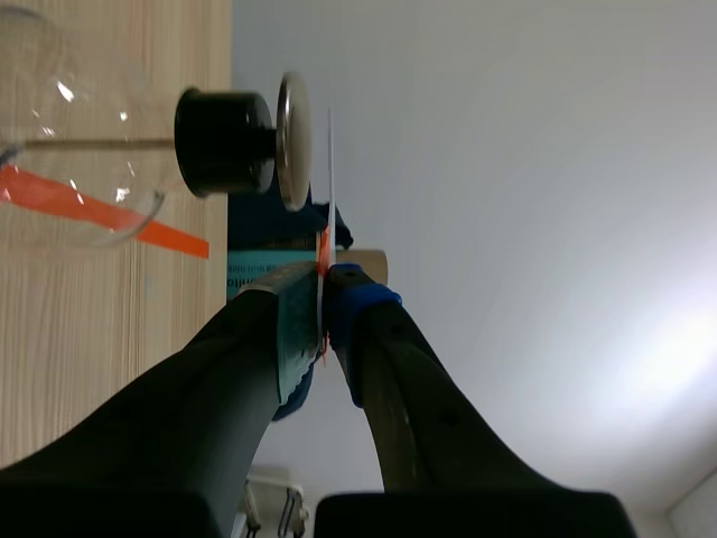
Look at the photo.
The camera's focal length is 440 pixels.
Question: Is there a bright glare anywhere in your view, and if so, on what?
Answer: Yes, on the pale wall or ceiling

Question: Tell me the distance from the viewpoint to the spot @ (292,139). Report lengths in mm. Answer in a sentence.
Answer: The distance between the camera and the spot @ (292,139) comes out to 145 mm.

Question: Say the depth of pixel (662,19). Report lengths in mm. Answer in a sentence.
Answer: Pixel (662,19) appears at a camera distance of 848 mm.

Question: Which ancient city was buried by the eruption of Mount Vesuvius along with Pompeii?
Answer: Herculaneum

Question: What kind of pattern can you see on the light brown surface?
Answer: It has a streaky wood-grain pattern.

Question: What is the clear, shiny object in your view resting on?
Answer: It is resting on a light-coloured wooden surface.

Question: Need to know how much deeper pixel (630,488) is than pixel (158,345). Report lengths in mm. Answer in a sentence.
Answer: Pixel (630,488) sits deeper in the scene than pixel (158,345), by 1653 mm.

